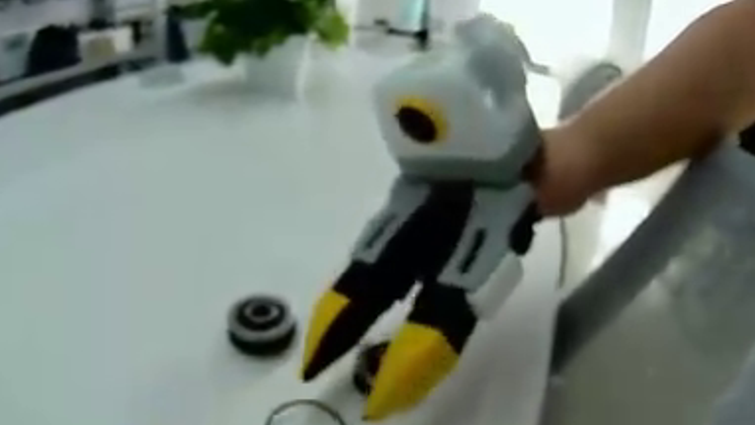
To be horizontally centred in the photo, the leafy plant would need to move right.
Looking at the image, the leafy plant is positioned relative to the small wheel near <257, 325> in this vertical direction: up.
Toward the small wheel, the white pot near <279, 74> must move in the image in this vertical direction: down.
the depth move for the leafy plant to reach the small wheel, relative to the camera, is closer
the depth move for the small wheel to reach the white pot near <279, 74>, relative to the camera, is farther
